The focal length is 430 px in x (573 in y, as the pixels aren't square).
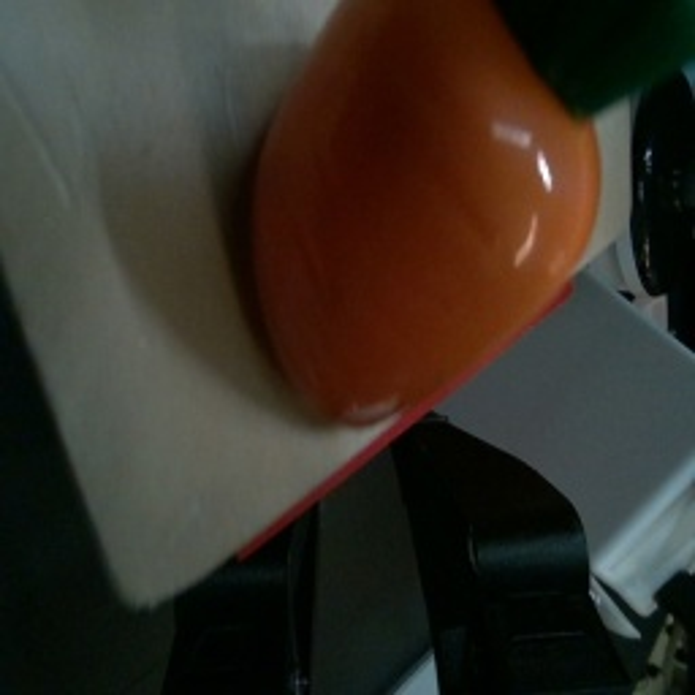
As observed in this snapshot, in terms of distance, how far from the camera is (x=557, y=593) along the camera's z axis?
0.233 feet

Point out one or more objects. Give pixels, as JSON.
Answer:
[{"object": "board", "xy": [112, 327]}]
